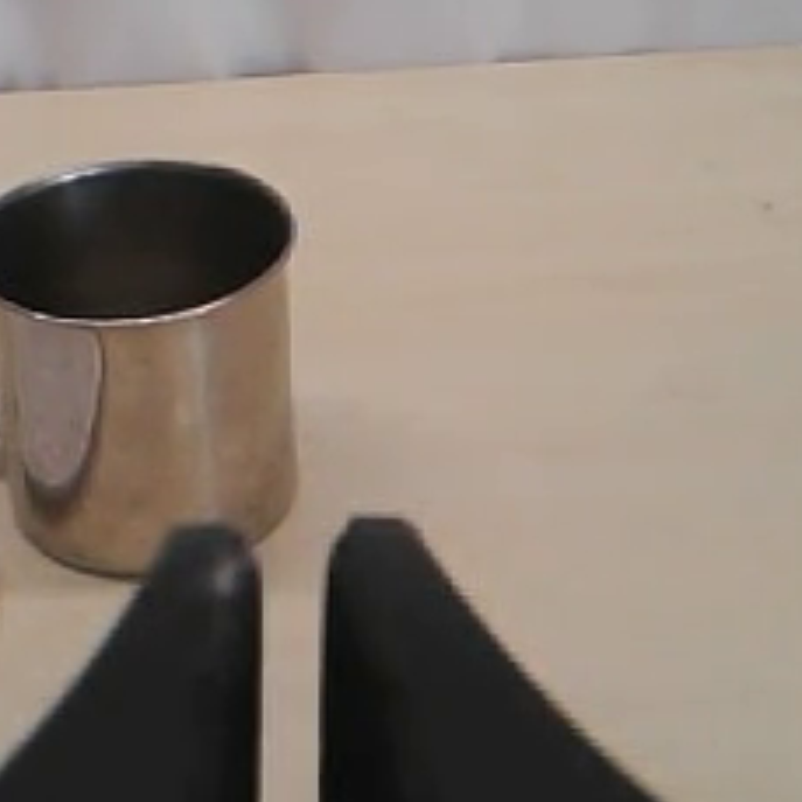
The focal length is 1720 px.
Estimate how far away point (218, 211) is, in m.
0.45
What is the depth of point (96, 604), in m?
0.43
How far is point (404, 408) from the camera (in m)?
0.49
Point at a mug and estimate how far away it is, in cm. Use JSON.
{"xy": [131, 281], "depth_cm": 46.7}
